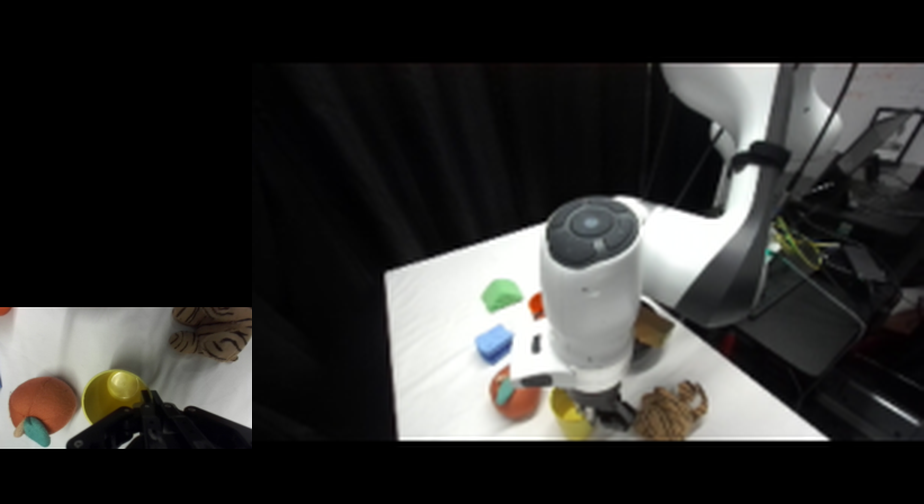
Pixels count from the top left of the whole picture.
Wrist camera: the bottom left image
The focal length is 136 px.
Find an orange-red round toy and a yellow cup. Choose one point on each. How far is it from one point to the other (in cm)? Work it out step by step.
Orange-red round toy: pixel (45, 400), depth ≈ 18.6 cm
Yellow cup: pixel (103, 400), depth ≈ 20.3 cm
Gap in the image plane ≈ 7.7 cm
Depth gap = 20.3 - 18.6 = 1.7 cm
Total distance = sqrt(gap in the image plane^2 + depth gap^2) = sqrt(7.7^2 + 1.7^2) = 7.9 cm
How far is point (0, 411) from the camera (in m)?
0.267
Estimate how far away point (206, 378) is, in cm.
22.2
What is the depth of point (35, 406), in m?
0.182
